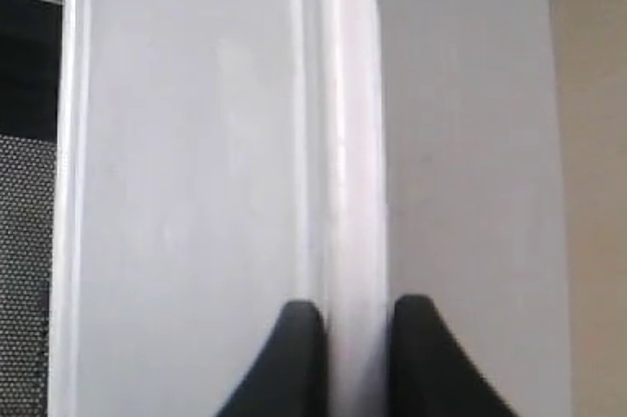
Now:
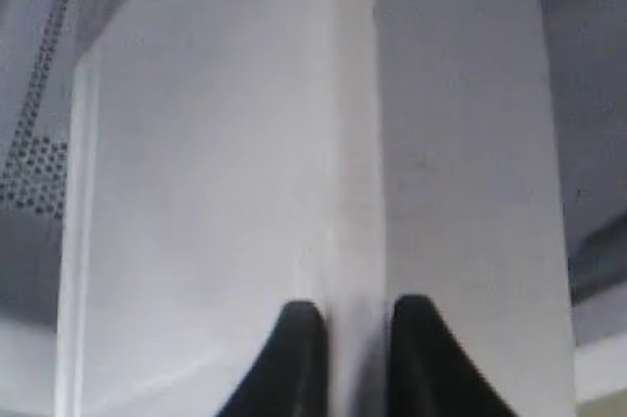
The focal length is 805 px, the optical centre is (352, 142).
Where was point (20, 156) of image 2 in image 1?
out of view
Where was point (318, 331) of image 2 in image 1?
on the gripper
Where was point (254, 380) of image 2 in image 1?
on the gripper
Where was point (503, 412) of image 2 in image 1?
on the gripper
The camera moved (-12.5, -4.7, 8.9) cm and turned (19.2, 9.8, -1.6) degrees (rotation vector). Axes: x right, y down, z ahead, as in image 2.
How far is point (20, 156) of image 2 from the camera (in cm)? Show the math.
Match in image 1: out of view, so can't triangulate
Depth by eye: about 29.1 cm
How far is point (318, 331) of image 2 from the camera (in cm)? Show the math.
Match in image 1: it moves with the camera, so can't triangulate
Depth by eye: about 10.8 cm
